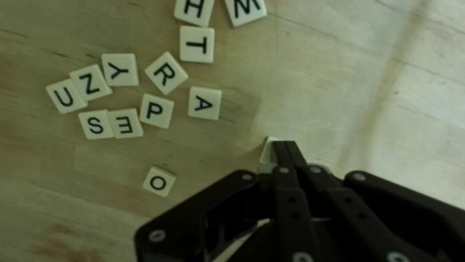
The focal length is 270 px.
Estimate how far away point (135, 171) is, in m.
0.188
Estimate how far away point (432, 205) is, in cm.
10.0
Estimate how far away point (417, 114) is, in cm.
16.2
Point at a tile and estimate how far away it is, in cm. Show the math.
Position in the image: (165, 72)
Edge pixels: (154, 83), (178, 63)
Size in the image = √((178 − 154)² + (83 − 63)²) = 31 px
Real size ≈ 1.9 cm
Distance = focal length × real size / size in the image = 270 × 1.9 / 31 = 16.5 cm
